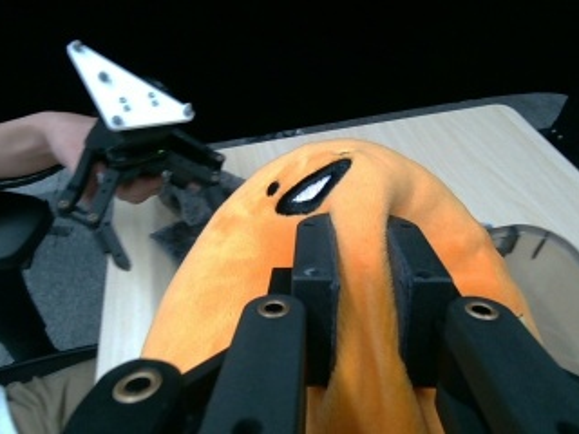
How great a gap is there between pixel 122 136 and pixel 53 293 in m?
1.11

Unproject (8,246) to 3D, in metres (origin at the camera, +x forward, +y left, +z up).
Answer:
(0.406, 0.278, -0.030)

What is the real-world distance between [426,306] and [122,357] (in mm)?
366

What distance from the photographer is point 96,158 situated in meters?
0.34

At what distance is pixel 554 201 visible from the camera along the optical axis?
46.9cm

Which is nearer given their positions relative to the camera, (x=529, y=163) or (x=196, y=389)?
(x=196, y=389)

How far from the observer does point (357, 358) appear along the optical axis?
0.262ft

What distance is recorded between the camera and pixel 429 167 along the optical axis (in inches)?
20.56

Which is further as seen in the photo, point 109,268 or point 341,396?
point 109,268

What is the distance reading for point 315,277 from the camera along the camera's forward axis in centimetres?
7.3

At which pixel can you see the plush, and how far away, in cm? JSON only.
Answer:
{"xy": [384, 192], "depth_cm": 11.4}

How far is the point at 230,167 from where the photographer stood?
1.771ft

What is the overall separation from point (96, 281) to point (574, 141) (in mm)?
1776

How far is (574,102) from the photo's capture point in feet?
4.51

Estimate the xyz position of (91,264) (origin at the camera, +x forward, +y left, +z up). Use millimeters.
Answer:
(1287, 626, -153)

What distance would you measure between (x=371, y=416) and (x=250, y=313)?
0.107ft

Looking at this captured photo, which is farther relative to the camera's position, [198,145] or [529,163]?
[529,163]

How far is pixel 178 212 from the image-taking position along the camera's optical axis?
48.0cm
